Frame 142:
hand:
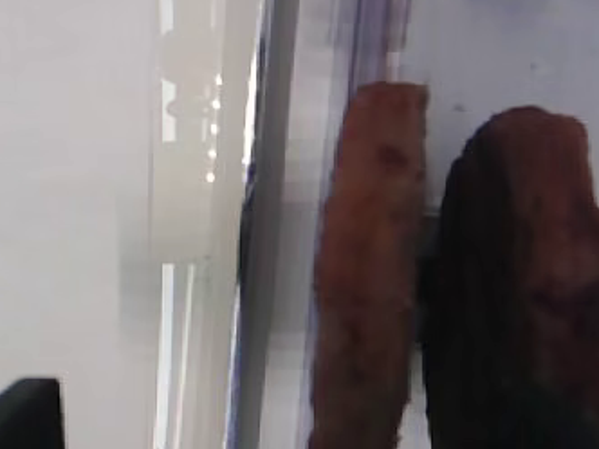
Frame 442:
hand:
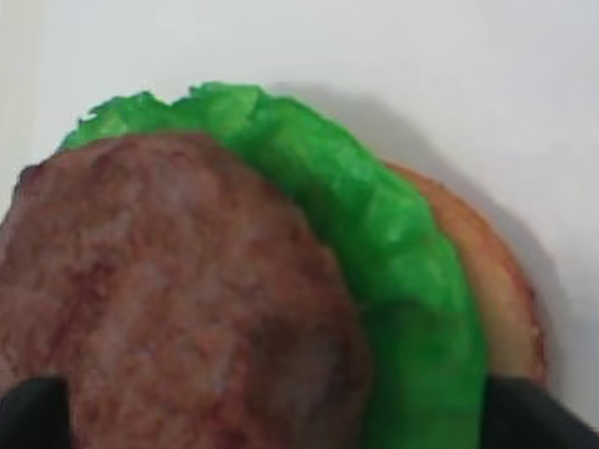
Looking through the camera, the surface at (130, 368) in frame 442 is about 0.168 m away.
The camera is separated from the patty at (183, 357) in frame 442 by 0.161 m.
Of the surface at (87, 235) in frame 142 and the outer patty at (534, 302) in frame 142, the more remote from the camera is the surface at (87, 235) in frame 142.
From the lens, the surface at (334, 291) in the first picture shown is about 0.140 m away.
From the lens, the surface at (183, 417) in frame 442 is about 0.163 m away.
